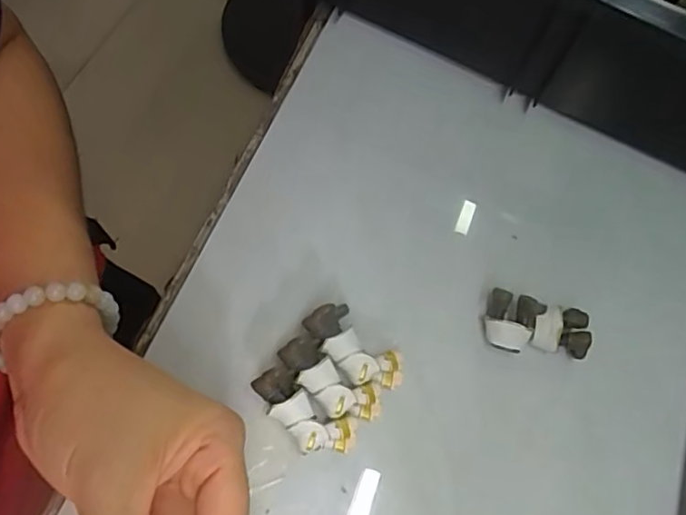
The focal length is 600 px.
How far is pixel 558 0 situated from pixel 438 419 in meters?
0.209

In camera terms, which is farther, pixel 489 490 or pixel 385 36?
pixel 385 36

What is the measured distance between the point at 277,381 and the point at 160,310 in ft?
0.284

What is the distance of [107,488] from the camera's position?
195 millimetres

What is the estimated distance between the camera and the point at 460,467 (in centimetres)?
28.1

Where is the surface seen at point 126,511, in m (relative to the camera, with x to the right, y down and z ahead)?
(-0.070, 0.083, 0.193)

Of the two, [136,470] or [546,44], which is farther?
[546,44]

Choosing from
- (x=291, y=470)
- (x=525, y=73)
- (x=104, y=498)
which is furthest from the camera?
(x=525, y=73)

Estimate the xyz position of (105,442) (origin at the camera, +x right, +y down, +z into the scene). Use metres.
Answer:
(-0.080, 0.063, 0.201)

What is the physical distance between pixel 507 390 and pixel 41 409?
0.683ft

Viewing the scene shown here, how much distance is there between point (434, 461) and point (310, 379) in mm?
72

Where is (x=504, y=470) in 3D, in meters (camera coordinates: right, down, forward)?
(0.076, 0.101, 0.284)

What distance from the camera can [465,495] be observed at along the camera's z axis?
276 mm

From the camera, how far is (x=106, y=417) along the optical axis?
204 millimetres

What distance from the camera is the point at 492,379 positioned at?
0.299 m

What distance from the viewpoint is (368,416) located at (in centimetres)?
27.1

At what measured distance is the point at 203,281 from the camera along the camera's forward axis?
0.983 feet

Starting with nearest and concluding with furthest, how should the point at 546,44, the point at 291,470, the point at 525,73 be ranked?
the point at 291,470, the point at 546,44, the point at 525,73

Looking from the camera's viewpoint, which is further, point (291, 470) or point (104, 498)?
point (291, 470)

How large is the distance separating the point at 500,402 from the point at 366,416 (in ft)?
0.233

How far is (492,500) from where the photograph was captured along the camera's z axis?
0.277 metres

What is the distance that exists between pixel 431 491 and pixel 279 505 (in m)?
0.069

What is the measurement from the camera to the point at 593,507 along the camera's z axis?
281 mm
